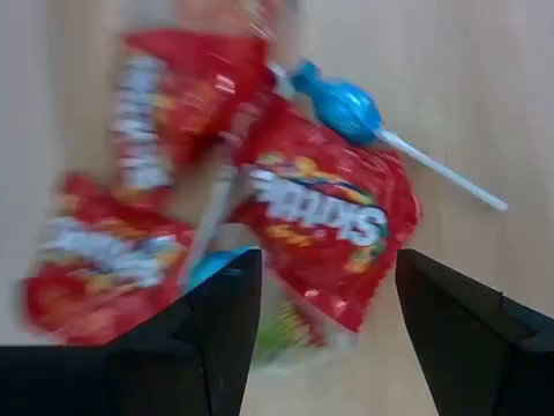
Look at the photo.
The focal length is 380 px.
**Question:** How much should the end effector move right or left, up or down, and forward or back to get to the red candy packet at pixel (331, 213)?
**Answer:** left by 0 inches, then up by 0 inches, then forward by 1 inch

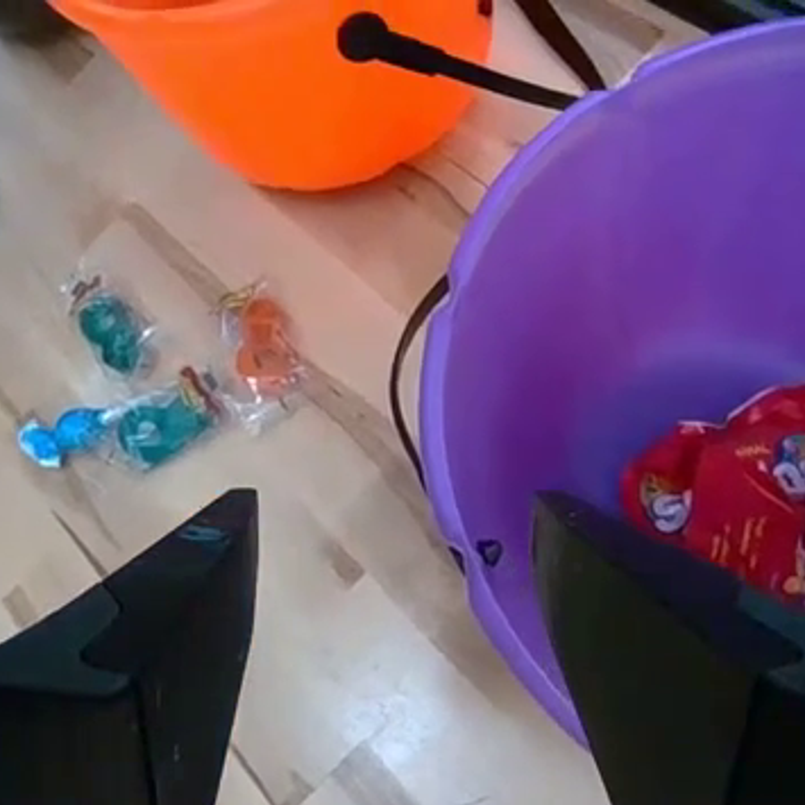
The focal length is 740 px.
**Question:** How much should the end effector move right or left, up or down, and forward or back to get to the purple bucket at pixel (783, 216)?
**Answer:** right by 5 inches, then up by 1 inch, then forward by 5 inches

